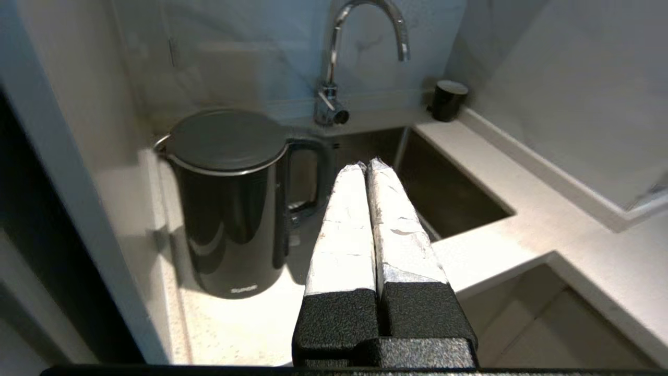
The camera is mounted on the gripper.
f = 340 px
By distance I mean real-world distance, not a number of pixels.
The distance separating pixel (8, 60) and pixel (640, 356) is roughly 83.5 cm.
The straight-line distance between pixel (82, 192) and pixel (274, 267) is 32.7 cm.
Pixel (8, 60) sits 12.4 cm from the camera.
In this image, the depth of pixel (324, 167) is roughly 44.1 cm.
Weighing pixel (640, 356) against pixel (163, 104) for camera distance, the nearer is pixel (640, 356).
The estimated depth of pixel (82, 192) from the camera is 17.5 cm.
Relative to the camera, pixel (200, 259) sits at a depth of 42.1 cm.
